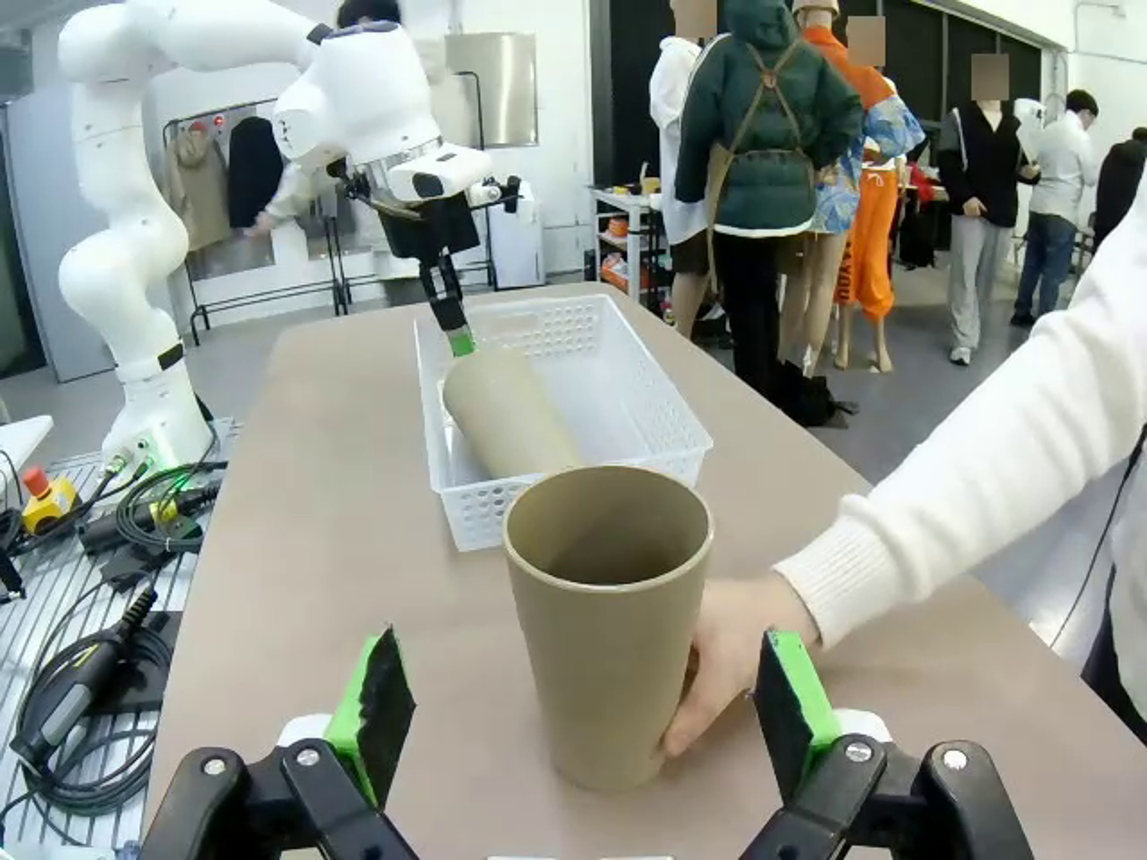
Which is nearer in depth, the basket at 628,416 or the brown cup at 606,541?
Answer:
the brown cup
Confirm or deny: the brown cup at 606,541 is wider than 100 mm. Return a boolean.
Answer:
false
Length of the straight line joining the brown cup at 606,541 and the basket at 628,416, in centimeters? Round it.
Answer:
38 cm
